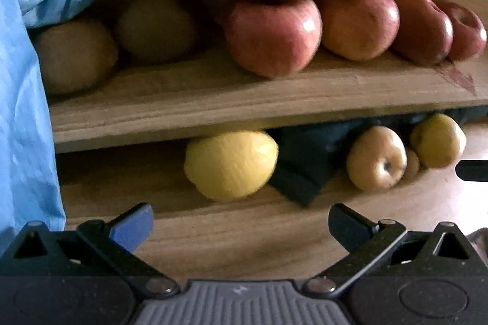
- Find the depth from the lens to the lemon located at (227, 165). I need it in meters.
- about 0.167 meters
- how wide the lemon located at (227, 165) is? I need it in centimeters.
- about 6.2 centimeters
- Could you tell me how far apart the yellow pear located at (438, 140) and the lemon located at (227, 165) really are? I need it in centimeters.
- about 17.9 centimeters
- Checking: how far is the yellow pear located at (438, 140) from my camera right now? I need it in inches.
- about 7.5 inches
